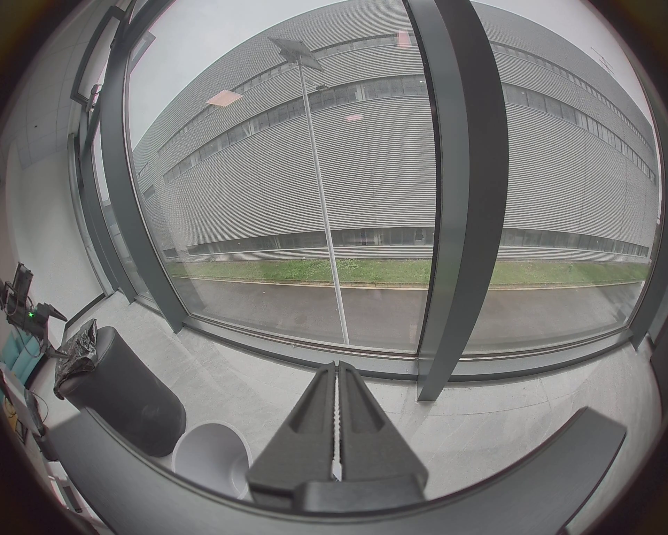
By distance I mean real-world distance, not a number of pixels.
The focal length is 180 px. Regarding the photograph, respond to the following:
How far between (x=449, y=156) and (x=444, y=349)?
402mm

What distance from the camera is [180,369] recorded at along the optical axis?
66.3 centimetres

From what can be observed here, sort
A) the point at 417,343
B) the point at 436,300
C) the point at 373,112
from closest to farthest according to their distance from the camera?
1. the point at 373,112
2. the point at 436,300
3. the point at 417,343

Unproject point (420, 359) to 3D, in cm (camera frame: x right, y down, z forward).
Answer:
(29.3, 31.1, 53.3)

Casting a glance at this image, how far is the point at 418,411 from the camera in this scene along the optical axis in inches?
17.48

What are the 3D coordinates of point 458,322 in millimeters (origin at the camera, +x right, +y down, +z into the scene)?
(251, 110, 310)

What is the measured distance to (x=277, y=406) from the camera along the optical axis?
0.531 meters

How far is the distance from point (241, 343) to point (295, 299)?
0.412 m

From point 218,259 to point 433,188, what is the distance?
784mm

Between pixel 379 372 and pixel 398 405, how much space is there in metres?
0.130

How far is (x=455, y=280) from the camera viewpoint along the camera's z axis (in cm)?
28.6

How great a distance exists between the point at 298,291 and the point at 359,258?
256 mm

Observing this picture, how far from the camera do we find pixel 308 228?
0.495 metres

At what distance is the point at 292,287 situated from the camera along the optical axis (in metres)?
0.616

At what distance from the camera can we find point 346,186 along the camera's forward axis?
41.4cm

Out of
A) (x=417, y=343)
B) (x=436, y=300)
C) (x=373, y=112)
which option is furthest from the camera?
(x=417, y=343)

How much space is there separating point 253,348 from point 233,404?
26.4 cm

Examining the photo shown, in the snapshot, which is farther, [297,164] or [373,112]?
[297,164]

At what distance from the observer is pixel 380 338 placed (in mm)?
617

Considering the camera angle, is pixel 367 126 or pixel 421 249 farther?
pixel 421 249

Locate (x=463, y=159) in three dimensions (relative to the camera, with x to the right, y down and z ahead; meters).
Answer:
(0.195, -0.163, 0.210)

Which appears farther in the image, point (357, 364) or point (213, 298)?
point (213, 298)

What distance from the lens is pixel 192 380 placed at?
61.4cm
